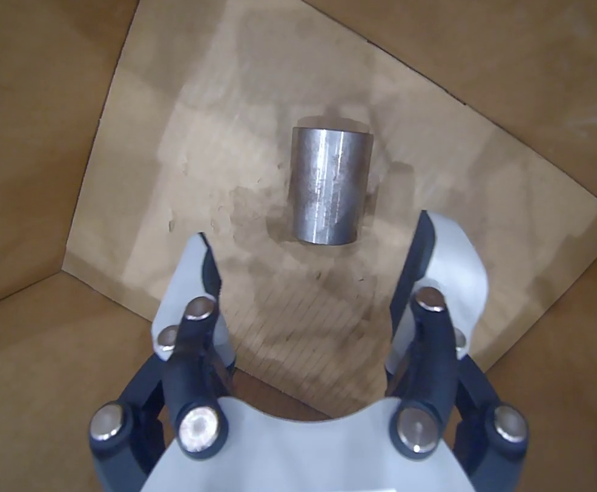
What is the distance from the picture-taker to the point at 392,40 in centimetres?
11.6

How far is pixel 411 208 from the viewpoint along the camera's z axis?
159mm

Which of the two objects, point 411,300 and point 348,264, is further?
point 348,264

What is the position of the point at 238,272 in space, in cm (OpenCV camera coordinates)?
(-3.9, 1.8, 19.0)

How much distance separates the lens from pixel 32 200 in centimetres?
15.7

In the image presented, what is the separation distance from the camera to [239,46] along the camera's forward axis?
0.141m

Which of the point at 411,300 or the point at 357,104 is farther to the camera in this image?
the point at 357,104

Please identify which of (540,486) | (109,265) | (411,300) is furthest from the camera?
(109,265)

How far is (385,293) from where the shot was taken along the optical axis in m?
0.181

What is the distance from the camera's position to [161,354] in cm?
8.7

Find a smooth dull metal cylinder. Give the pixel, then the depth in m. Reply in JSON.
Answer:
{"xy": [330, 178], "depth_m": 0.130}

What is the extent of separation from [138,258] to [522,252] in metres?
0.235

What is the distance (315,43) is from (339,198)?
3.17 inches

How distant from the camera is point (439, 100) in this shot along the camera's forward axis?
135mm

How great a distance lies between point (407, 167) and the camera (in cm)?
15.1

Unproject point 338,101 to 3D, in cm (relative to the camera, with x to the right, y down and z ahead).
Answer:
(1.9, -7.3, 14.4)

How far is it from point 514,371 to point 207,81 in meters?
0.245

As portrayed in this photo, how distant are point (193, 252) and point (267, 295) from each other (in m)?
0.090
